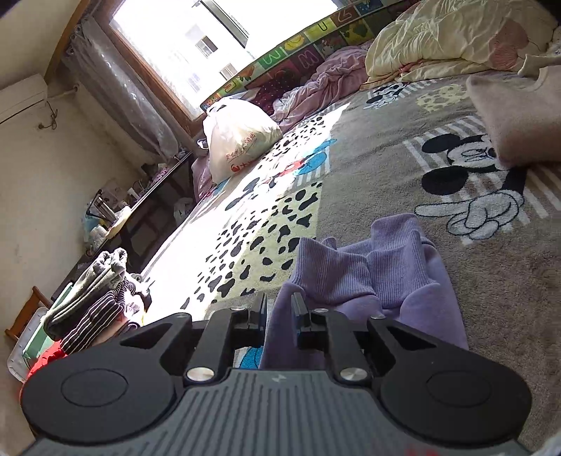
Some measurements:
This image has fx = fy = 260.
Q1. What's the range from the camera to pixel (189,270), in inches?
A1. 24.4 in.

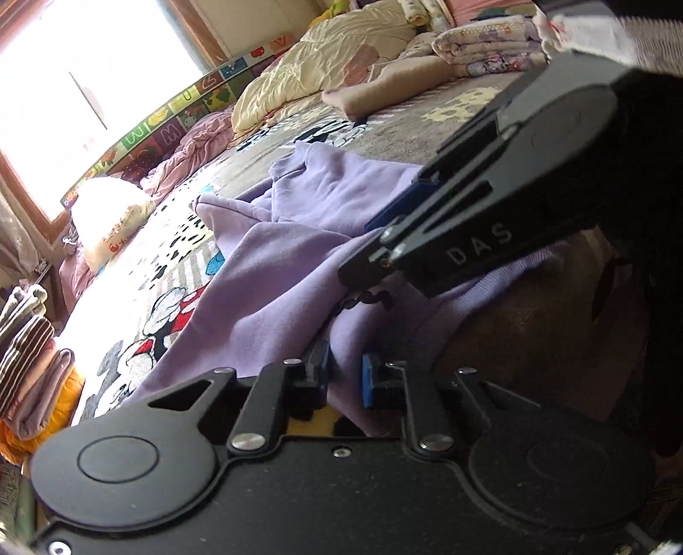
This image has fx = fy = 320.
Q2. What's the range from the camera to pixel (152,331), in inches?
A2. 13.6 in.

